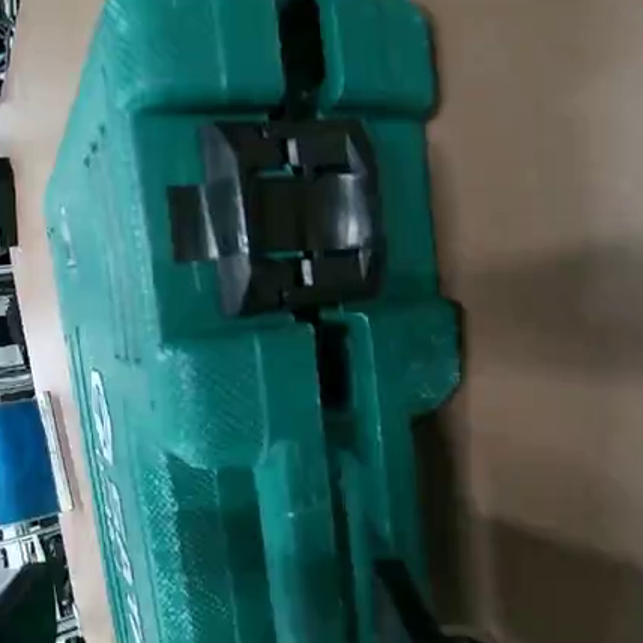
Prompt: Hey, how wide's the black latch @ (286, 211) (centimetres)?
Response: Looks like 5.2 cm.

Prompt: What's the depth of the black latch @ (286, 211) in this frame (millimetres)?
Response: It's roughly 139 mm from the lens.

